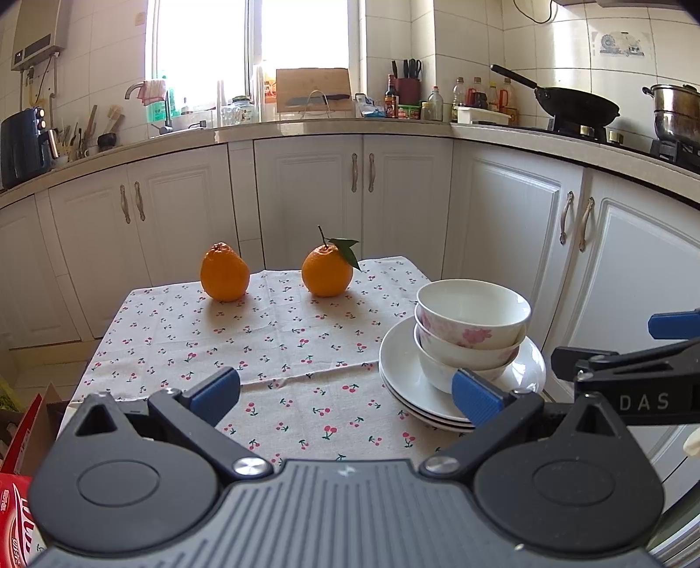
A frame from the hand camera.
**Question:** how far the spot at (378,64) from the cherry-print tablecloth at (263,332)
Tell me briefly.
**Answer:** Close to 155.3 cm.

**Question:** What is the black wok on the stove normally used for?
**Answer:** It is used for frying and stir-frying food.

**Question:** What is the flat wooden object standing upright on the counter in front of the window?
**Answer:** A cutting board

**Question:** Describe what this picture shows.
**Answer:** A gripper faces a cloth-covered table with two orange fruits and a stack of bowls on plates, in a kitchen with white cabinets.

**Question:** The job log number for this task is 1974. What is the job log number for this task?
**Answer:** 1974

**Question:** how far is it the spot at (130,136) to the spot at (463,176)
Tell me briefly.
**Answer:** Roughly 152.7 cm in a straight line.

